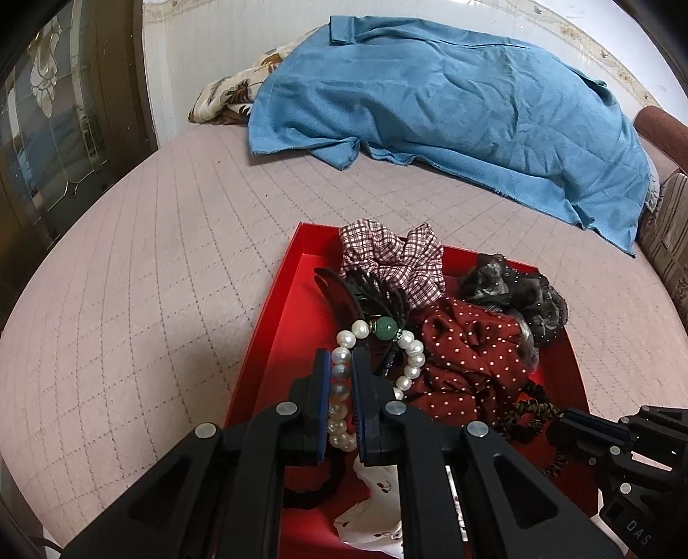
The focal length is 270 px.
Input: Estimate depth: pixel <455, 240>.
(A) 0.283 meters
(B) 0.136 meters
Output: (A) 0.283 meters
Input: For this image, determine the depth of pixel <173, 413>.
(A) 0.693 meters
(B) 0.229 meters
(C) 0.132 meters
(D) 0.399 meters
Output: (C) 0.132 meters
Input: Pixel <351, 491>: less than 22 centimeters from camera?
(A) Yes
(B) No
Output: (A) Yes
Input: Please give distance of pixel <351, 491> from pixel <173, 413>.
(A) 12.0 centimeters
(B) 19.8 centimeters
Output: (A) 12.0 centimeters
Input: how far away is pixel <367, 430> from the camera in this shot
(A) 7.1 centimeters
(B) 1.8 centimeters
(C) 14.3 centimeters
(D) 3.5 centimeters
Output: (A) 7.1 centimeters
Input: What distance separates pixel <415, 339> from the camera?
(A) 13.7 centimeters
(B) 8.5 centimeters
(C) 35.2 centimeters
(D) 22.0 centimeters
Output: (A) 13.7 centimeters
